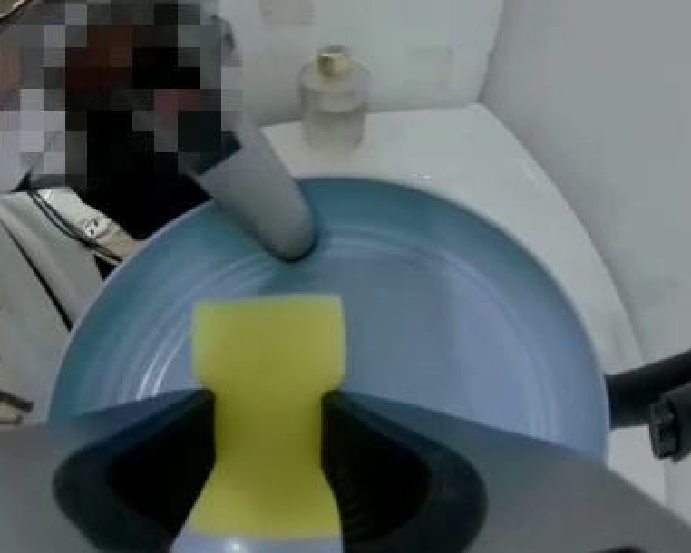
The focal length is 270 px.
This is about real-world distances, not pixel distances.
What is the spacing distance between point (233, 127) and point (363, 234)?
0.081m

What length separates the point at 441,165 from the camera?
28.8cm

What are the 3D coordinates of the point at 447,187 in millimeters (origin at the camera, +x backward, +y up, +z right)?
(-277, 88, 106)

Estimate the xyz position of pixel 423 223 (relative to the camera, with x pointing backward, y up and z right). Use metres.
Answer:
(-0.135, 0.025, 0.038)

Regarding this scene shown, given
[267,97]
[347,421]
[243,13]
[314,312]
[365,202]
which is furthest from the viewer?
[267,97]

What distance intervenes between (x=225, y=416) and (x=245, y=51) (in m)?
0.353

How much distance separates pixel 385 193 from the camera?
12.9 centimetres

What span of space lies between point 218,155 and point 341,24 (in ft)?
0.931

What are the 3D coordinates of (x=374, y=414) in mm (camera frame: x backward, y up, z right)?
(-76, -39, 10)

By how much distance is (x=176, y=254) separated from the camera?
4.65 inches

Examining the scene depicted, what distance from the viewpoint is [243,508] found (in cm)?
8.6

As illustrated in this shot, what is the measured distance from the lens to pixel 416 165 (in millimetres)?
288

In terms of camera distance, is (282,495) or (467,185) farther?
(467,185)

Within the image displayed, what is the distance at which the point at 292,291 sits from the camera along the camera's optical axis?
0.141 metres

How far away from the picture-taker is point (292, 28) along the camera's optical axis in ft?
0.764

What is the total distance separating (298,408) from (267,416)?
12 millimetres

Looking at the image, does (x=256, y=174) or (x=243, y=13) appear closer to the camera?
(x=256, y=174)

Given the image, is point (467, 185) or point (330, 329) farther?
point (467, 185)

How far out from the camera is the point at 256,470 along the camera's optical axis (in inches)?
3.50

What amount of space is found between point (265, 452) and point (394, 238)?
0.368 ft

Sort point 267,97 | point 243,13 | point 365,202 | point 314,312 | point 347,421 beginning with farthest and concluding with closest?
point 267,97
point 243,13
point 365,202
point 314,312
point 347,421

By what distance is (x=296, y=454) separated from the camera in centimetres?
9.3
